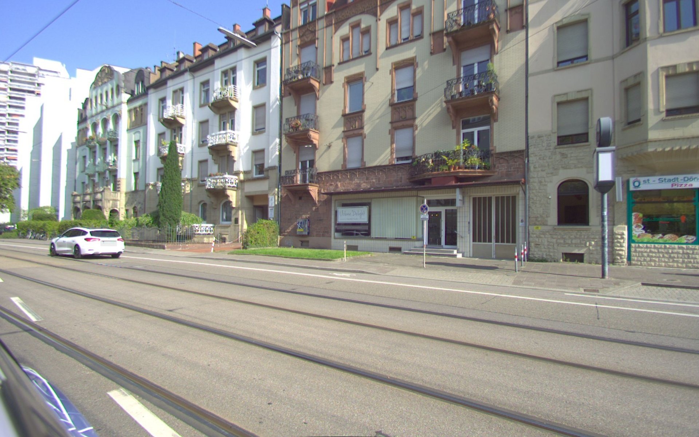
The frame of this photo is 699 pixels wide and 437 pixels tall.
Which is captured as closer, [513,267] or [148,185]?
[513,267]

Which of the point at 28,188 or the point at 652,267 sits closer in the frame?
the point at 652,267

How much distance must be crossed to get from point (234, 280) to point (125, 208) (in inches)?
1461

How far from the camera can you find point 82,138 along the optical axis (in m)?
49.5

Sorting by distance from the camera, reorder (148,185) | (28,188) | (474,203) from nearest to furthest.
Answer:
1. (474,203)
2. (148,185)
3. (28,188)

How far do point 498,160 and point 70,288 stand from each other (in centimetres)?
1730

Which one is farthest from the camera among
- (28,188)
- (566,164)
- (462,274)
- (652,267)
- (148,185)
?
(28,188)

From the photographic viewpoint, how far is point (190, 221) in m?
27.5

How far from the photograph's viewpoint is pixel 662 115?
13444 millimetres

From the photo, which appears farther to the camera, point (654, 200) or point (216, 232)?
point (216, 232)

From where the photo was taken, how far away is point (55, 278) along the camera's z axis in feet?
33.3

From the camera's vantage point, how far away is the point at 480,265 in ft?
50.9

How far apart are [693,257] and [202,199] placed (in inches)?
1256

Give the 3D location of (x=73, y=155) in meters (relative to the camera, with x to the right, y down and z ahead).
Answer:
(-40.82, -9.07, 54.84)

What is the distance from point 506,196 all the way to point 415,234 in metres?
5.08

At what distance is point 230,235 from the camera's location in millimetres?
29111

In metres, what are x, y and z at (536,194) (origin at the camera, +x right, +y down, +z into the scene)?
(8.86, -1.01, 16.70)

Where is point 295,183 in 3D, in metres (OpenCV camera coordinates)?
(-3.46, -2.33, 25.62)

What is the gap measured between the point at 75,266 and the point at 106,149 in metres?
35.8

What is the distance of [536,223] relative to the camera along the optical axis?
1658cm

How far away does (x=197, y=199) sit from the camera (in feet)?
108

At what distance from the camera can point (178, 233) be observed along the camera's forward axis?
1156 inches

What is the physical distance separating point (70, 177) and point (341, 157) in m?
51.5
